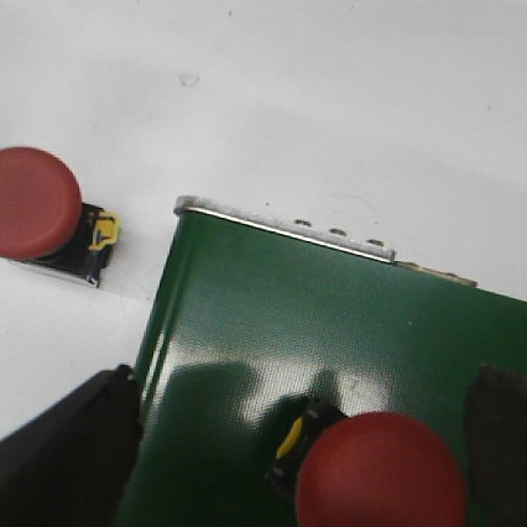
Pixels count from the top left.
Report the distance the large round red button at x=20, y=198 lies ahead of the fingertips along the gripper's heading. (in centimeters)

The approach-axis offset between the TCP and the large round red button at x=20, y=198 is 10.4 centimeters.

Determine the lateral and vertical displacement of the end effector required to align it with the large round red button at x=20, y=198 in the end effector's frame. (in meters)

The sideways and vertical offset from the gripper's axis to the large round red button at x=20, y=198 is 0.093 meters left and 0.023 meters up.

